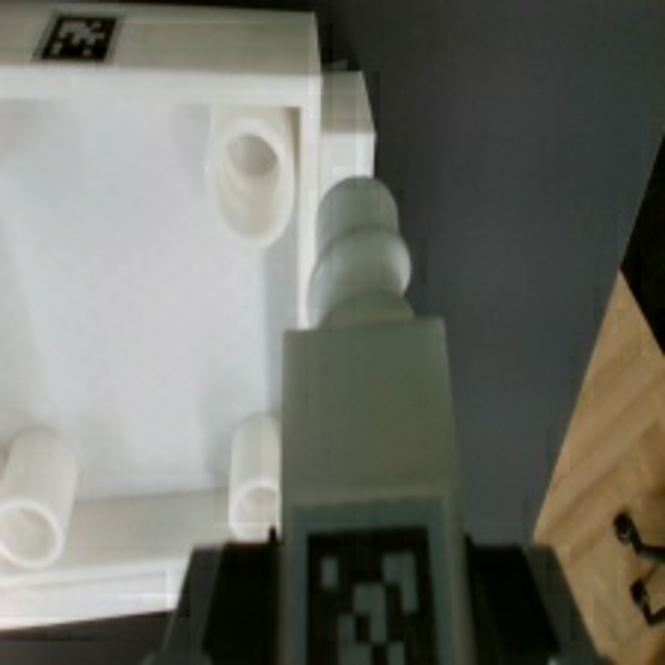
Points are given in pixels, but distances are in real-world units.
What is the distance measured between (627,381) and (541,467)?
137.7 centimetres

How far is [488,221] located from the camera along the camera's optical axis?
23.1 centimetres

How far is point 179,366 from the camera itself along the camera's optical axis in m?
0.237

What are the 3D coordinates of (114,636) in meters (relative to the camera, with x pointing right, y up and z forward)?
(-0.153, -0.119, 0.322)

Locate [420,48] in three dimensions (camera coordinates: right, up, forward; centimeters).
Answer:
(3.4, 6.4, 19.3)

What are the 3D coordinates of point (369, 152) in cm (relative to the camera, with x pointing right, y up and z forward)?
(1.2, 3.7, 17.7)

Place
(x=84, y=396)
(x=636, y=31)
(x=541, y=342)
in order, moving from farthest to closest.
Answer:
1. (x=541, y=342)
2. (x=84, y=396)
3. (x=636, y=31)

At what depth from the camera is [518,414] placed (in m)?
0.289

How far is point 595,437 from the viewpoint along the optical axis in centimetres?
154.3

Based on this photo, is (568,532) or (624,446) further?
(568,532)

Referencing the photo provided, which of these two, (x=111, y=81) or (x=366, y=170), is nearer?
(x=111, y=81)

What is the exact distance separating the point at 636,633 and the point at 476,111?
2424 mm

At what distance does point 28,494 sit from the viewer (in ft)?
0.732

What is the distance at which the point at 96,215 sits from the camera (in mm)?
201

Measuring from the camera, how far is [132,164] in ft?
0.640

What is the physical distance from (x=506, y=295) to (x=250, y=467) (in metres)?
0.144

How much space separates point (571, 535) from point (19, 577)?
1.853 m

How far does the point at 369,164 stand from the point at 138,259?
10.9cm

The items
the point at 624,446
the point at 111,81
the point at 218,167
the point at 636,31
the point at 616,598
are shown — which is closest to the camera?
the point at 111,81

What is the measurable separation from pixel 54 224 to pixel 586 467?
5.654ft

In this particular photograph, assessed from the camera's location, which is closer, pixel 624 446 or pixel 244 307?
pixel 244 307

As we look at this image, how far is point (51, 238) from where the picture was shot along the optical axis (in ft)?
0.665

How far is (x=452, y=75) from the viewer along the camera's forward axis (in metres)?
0.200
